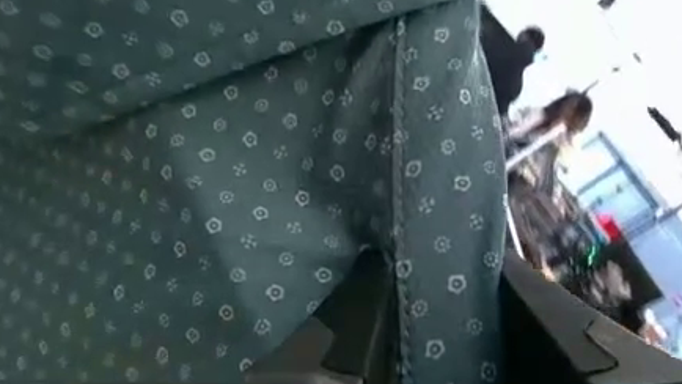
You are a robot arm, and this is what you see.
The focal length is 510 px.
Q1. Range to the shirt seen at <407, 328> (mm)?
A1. 89 mm.

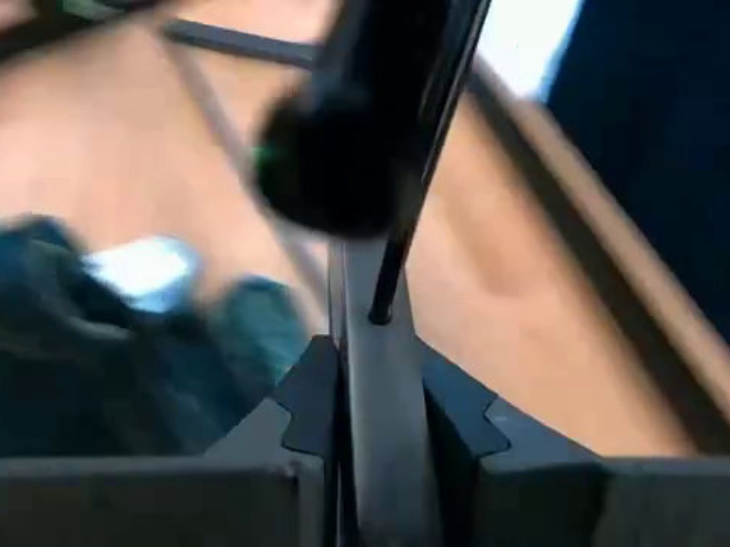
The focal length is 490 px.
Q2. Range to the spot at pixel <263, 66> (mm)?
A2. 462 mm.

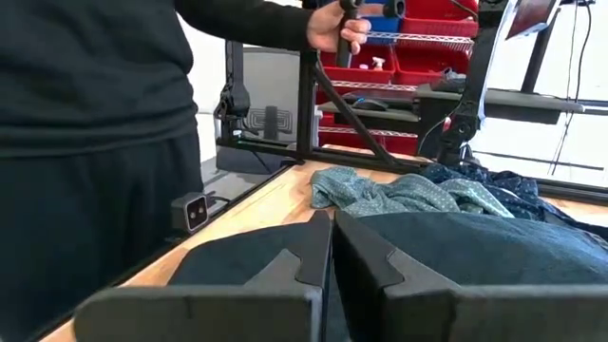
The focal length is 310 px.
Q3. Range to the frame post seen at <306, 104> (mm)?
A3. 770 mm.

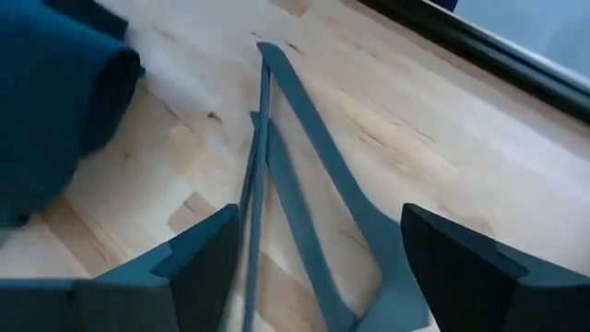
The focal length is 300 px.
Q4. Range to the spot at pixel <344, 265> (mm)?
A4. 270 mm.

